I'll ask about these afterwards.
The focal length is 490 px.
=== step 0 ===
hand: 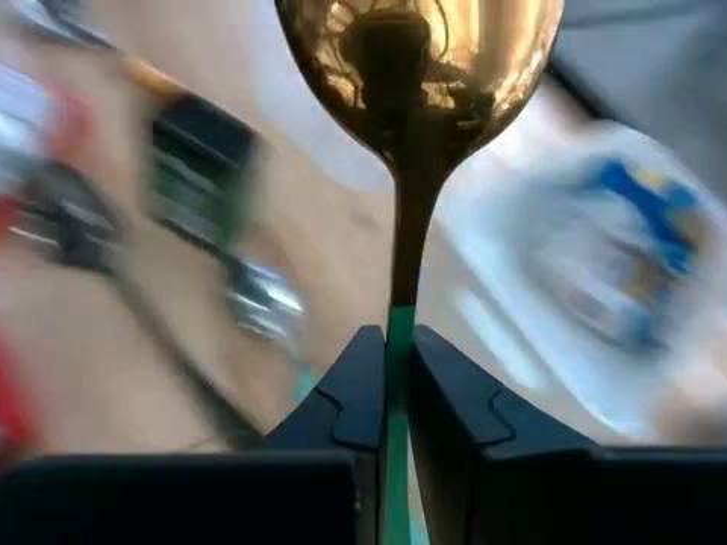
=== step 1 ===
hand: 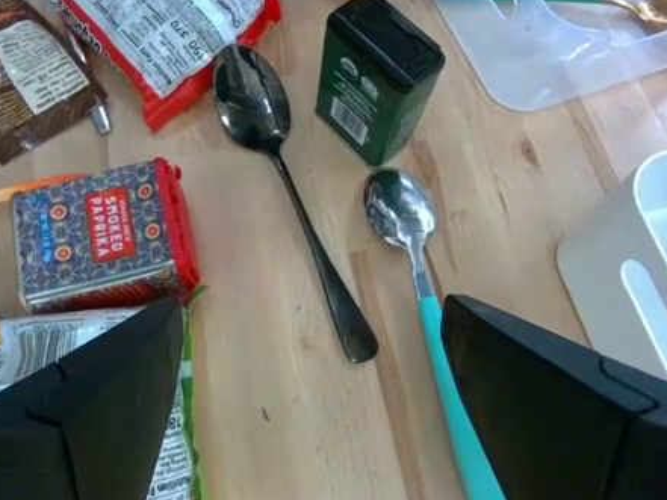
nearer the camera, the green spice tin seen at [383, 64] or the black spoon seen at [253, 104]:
The green spice tin.
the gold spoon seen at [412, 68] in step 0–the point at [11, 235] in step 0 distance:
276 mm.
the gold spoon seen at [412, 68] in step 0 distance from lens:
77 mm.
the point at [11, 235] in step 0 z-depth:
265 mm.
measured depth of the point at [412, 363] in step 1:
274 mm.
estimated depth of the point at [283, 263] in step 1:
283 mm.
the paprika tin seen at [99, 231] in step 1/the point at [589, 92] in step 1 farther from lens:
The point at [589, 92] in step 1.
